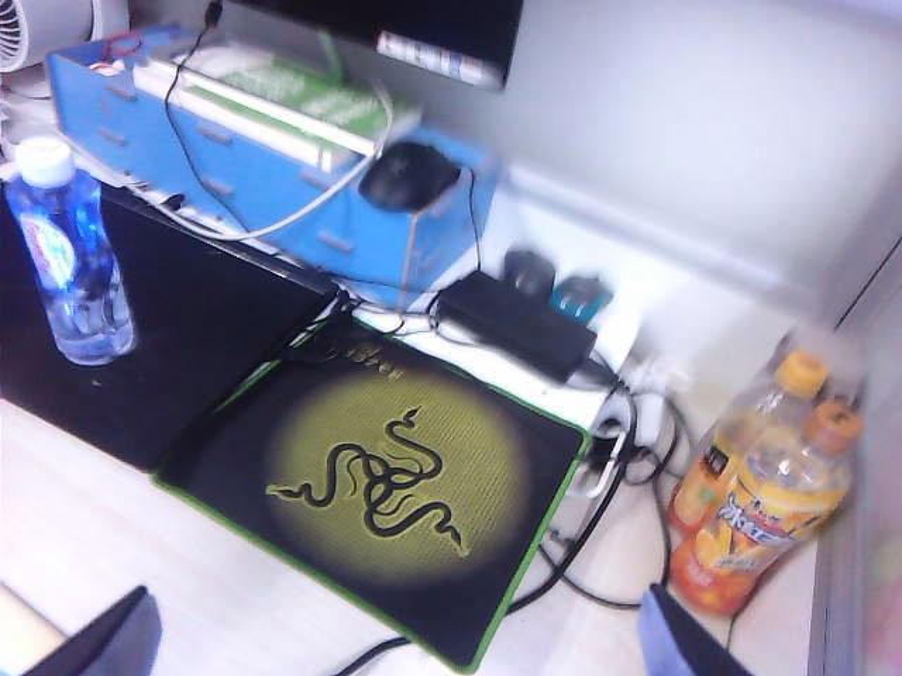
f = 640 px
<question>Measure how far the bottle at x=71, y=254 is from the gripper's fingertips.</question>
<answer>44.6cm.</answer>
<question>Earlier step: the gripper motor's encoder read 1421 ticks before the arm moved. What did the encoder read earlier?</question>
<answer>It read 1421 ticks.</answer>
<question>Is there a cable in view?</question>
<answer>Yes, several cables are in view.</answer>
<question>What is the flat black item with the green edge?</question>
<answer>A mouse pad</answer>
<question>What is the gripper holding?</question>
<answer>The gripper isn't holding anything.</answer>
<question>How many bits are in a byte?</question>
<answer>Eight bits</answer>
